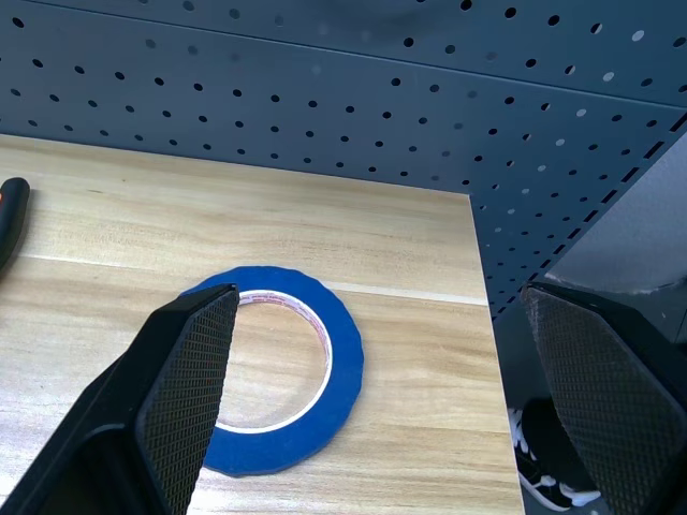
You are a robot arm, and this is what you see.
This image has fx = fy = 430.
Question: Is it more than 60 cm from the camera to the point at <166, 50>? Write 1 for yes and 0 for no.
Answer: 0

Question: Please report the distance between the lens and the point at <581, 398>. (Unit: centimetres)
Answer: Around 7.9 cm.

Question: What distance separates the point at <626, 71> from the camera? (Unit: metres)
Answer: 0.248 m, roughly.

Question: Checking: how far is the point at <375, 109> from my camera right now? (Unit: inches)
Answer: Looks like 10.9 in.

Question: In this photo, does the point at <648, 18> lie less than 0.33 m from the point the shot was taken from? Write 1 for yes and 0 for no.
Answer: 1

